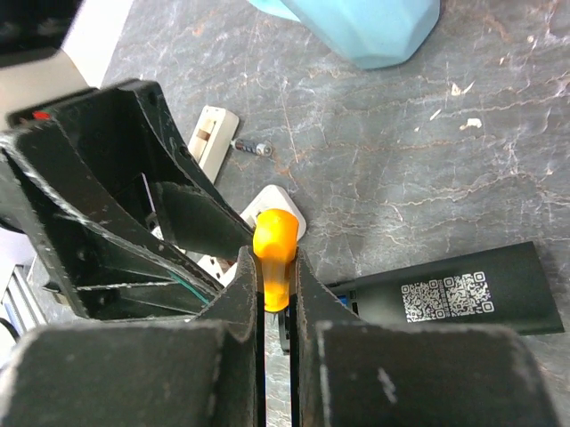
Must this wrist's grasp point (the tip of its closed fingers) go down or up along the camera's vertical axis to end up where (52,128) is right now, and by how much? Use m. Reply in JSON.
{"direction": "up", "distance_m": 0.051}

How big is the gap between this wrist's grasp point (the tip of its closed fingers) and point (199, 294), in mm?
45

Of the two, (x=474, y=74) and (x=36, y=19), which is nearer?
(x=36, y=19)

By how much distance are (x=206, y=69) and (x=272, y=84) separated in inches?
4.58

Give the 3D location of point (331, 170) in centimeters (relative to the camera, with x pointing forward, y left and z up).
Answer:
(24.6, -3.4, 3.1)

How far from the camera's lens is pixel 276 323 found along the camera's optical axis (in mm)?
245

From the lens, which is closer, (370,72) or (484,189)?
(484,189)

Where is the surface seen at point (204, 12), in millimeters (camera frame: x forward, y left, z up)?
(420, 96, 245)

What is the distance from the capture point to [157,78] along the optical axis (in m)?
0.46

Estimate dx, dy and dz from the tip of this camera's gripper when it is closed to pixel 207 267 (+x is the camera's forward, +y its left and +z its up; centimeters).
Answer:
(12.4, 5.7, -2.4)

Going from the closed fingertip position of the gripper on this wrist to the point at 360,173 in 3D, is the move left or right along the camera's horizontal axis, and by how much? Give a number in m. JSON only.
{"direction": "right", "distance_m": 0.053}

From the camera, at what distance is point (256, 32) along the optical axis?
1.121 ft

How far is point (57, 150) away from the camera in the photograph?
13.5 cm

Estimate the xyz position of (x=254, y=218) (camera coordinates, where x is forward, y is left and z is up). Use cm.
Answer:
(25.4, 2.1, -0.3)

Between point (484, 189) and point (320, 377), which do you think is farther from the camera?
point (484, 189)

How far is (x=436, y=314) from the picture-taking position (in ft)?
0.55

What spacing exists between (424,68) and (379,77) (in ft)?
0.10

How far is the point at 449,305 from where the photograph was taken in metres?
0.17

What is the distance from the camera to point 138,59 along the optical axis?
511mm

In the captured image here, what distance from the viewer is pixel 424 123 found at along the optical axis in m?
0.21

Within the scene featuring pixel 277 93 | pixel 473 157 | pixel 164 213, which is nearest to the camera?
pixel 473 157

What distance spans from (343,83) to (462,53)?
0.08 metres

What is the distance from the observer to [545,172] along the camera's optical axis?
0.17 m

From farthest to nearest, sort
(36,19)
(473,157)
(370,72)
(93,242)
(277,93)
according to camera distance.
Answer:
1. (277,93)
2. (370,72)
3. (473,157)
4. (93,242)
5. (36,19)

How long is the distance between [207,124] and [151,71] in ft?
0.72

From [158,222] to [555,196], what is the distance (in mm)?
221

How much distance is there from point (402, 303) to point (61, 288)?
169mm
